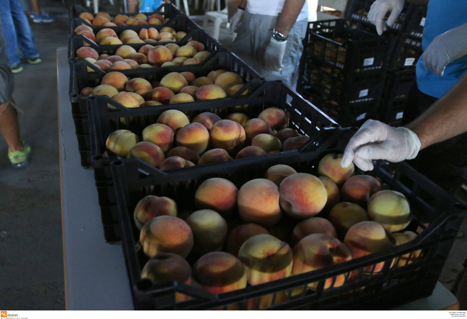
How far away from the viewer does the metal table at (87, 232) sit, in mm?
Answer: 855 mm
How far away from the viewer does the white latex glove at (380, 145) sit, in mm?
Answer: 822 mm
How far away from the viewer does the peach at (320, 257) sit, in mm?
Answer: 692 mm
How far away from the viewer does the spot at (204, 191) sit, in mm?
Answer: 794 mm
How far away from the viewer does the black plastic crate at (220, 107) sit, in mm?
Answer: 1061 mm
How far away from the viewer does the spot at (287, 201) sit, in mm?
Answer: 777 mm
